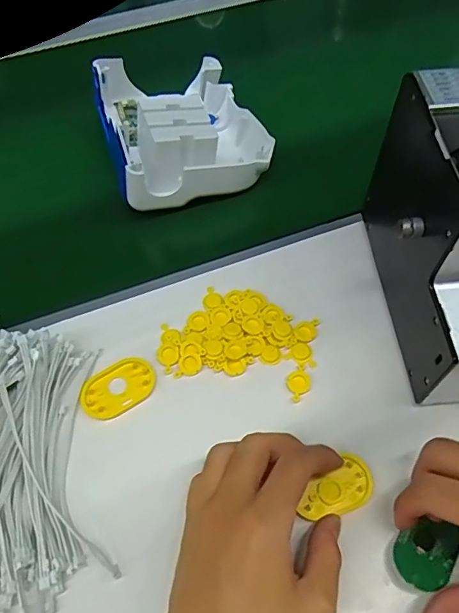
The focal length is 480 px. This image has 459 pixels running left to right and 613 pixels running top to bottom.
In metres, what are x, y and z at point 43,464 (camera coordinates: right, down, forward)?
(-0.123, 0.105, 0.318)

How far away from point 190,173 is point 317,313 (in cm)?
16.5

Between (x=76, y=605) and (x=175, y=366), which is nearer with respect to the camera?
(x=76, y=605)

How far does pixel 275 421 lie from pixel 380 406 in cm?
7.7

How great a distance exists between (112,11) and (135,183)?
0.42 meters

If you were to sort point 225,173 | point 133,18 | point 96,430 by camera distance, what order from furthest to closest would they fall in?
point 133,18 > point 225,173 > point 96,430

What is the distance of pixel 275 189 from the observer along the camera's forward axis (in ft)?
3.12

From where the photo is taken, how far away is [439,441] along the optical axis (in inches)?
11.36

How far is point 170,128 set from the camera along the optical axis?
0.42m

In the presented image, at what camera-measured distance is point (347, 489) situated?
315 millimetres

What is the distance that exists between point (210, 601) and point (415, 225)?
0.799 feet

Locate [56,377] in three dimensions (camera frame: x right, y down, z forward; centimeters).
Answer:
(-12.5, 5.2, 34.8)

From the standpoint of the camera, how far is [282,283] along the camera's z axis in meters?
0.40

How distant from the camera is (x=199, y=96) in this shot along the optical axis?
53.0 cm

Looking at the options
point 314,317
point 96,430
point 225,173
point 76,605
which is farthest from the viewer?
point 225,173

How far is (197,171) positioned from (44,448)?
25.6 centimetres

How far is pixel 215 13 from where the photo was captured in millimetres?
731

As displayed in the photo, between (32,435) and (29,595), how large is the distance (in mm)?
93

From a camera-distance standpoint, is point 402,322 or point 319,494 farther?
point 402,322

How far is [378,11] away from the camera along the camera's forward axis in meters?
0.74

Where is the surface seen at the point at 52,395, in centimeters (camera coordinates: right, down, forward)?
(-12.6, 6.3, 34.2)

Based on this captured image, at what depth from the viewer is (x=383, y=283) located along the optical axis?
392 mm

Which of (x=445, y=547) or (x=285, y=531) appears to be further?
(x=445, y=547)
